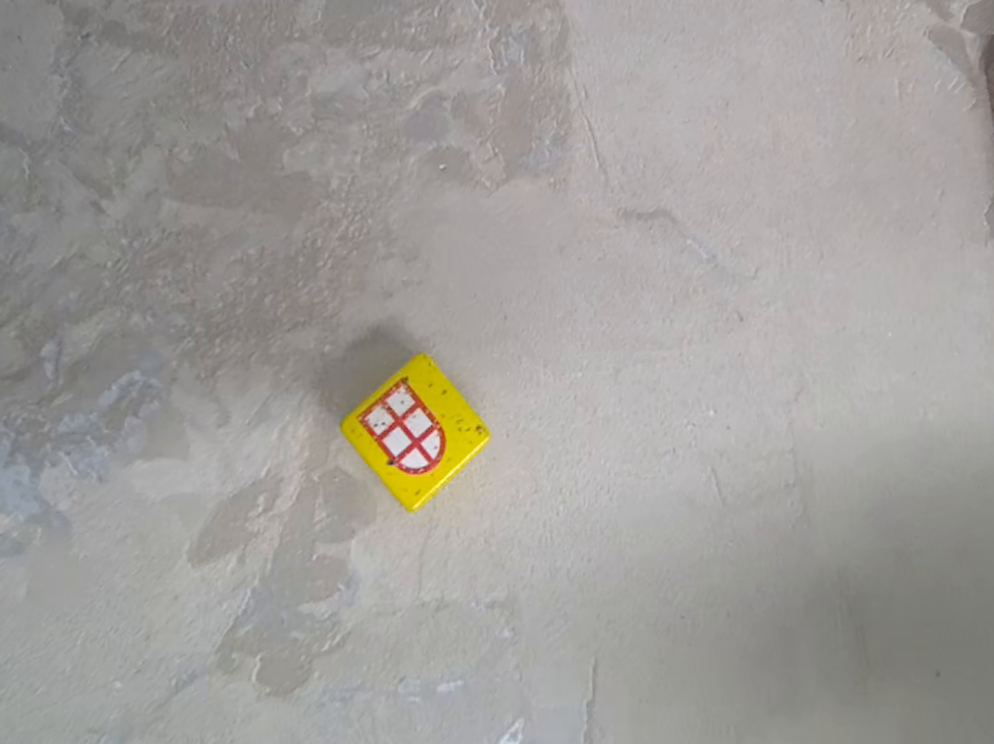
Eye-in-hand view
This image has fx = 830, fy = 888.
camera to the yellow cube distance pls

216 mm

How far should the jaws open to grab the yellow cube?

29 mm

